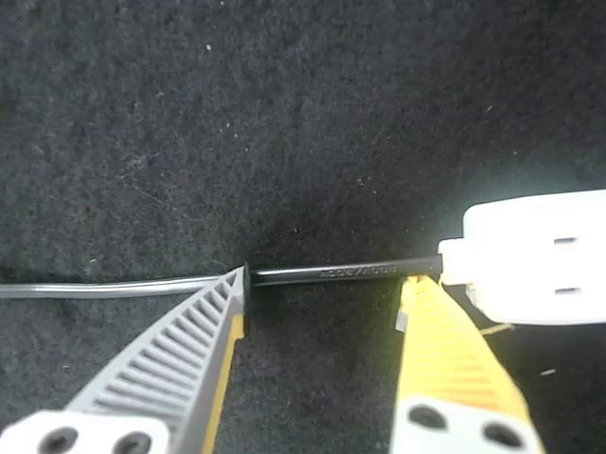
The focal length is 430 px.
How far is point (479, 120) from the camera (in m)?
0.113
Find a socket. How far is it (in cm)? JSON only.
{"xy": [535, 256], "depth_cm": 9.8}
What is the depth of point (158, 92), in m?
0.117
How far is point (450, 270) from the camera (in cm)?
11.4
